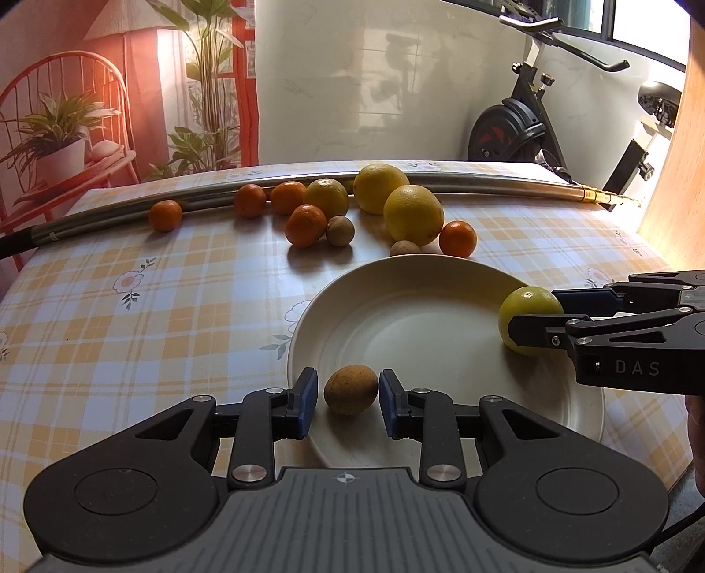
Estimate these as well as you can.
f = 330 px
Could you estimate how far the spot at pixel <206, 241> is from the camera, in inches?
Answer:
I'd estimate 11.9 inches.
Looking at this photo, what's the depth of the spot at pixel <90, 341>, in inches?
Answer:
7.8 inches or so.
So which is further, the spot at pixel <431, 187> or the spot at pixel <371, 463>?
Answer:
Probably the spot at pixel <431, 187>.
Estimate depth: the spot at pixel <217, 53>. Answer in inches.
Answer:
About 30.2 inches from the camera.
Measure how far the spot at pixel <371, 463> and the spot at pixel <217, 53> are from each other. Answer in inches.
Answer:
My estimate is 44.5 inches.
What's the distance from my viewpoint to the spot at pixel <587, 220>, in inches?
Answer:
Somewhere near 15.7 inches.
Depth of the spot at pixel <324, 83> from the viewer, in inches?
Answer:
Its depth is about 46.4 inches.
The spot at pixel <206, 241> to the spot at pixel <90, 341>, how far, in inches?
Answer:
I get 5.9 inches.
